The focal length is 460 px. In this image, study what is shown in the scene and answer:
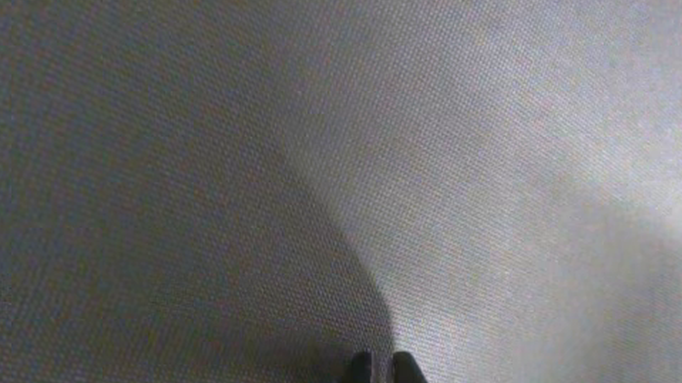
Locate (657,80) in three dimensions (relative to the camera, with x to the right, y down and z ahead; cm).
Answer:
(9.4, -3.3, 13.1)

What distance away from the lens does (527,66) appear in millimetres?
114

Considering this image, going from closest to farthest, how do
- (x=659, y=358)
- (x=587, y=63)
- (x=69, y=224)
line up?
(x=69, y=224) < (x=587, y=63) < (x=659, y=358)

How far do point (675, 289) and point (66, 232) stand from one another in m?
0.171

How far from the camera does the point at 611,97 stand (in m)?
0.125

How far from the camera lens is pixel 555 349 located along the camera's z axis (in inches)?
4.88

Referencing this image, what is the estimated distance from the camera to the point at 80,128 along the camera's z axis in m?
0.083

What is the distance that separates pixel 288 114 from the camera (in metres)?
0.094

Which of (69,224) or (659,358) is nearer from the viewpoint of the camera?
(69,224)

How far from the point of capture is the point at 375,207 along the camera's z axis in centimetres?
10.2

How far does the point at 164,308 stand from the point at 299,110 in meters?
0.046

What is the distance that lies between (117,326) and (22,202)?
0.085ft

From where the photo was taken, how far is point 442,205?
0.354 ft

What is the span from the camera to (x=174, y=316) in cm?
8.7

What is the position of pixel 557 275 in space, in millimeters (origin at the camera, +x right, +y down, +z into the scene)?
(60, 23, 122)

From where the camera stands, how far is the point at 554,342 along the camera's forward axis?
0.123 m

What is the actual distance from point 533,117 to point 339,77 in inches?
2.08

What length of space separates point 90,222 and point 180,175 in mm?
17

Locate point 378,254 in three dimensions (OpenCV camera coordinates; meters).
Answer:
(0.008, 0.014, 0.102)

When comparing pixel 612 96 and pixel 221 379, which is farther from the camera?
pixel 612 96

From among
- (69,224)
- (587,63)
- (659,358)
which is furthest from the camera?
(659,358)

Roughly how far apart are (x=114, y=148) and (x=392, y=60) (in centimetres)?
5.8

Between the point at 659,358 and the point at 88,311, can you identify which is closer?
the point at 88,311
